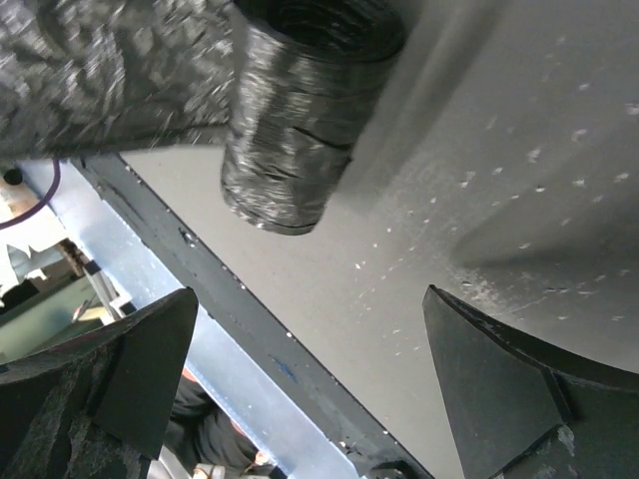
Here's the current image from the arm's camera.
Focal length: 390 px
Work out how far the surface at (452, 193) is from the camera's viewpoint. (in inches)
5.2 in
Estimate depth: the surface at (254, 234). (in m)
0.251 m
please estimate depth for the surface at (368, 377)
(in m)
0.258 m
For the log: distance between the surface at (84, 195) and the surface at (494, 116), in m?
0.534 m
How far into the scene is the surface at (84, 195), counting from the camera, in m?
0.506 m
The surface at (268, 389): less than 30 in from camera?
yes
